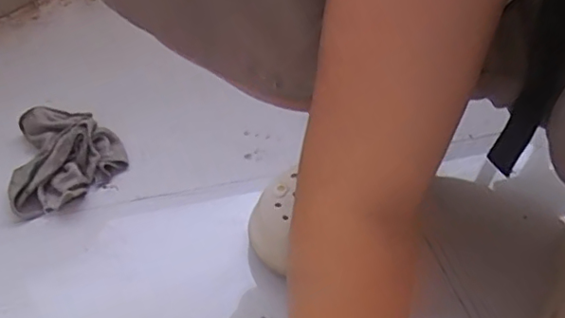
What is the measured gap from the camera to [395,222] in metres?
0.310

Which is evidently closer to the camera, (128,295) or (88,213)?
(128,295)

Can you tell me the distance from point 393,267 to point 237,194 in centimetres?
37.3

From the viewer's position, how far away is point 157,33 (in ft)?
1.034

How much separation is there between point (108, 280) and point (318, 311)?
34.7 centimetres

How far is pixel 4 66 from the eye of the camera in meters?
0.830

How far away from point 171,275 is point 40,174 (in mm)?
201

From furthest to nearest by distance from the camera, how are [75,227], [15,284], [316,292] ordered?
[75,227] > [15,284] > [316,292]

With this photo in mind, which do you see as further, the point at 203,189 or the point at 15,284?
the point at 203,189

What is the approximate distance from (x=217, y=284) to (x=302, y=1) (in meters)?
0.382

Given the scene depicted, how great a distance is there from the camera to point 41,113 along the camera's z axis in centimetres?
69.6

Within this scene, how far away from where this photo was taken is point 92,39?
90.0 cm

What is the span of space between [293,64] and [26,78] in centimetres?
66.5

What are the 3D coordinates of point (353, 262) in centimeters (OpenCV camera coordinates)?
(3.6, 5.5, 29.8)

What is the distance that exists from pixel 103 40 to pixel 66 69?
8.1cm

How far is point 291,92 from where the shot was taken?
1.193ft

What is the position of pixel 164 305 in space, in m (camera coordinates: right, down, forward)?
(-0.126, 0.155, 0.569)

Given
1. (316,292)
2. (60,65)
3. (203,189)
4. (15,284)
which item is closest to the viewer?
(316,292)

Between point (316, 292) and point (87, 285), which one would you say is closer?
point (316, 292)

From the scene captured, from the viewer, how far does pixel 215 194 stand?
2.191 ft

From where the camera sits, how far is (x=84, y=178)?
651mm

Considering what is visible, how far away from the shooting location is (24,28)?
870 millimetres

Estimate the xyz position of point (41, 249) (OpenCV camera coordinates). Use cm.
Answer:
(-27.1, 10.1, 58.5)
